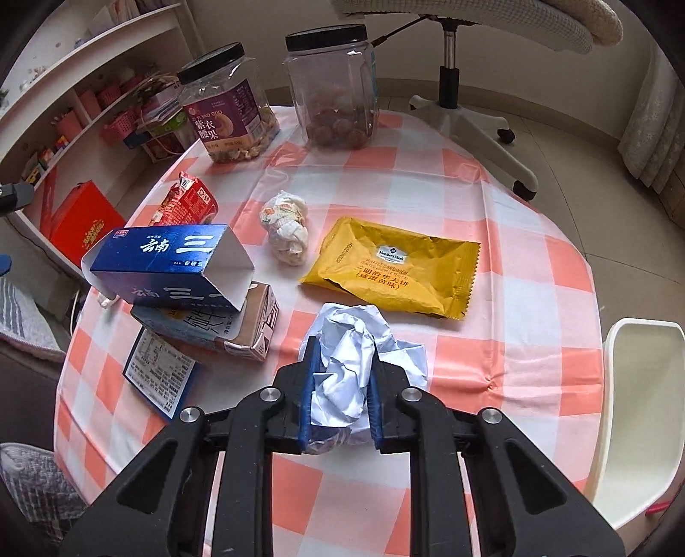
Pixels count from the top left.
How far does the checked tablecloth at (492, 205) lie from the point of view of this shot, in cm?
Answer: 22.2 cm
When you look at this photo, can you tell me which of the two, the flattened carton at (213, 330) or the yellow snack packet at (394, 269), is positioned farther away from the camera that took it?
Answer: the yellow snack packet
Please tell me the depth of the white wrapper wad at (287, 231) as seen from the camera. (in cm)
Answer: 20.7 cm
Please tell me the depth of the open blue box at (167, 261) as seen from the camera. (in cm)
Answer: 12.5 cm
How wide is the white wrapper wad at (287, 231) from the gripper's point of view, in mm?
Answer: 38 mm
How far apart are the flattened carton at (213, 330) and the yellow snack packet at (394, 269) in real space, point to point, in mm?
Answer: 141 mm
